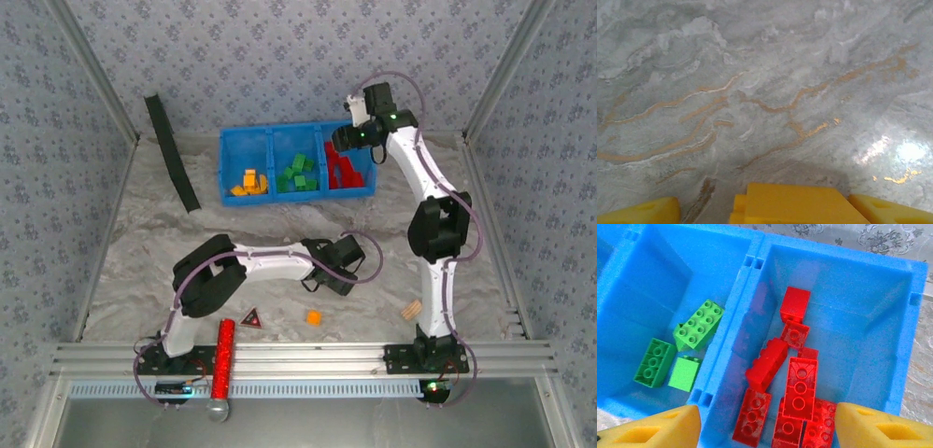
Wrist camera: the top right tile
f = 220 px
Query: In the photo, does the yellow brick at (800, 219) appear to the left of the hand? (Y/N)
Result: N
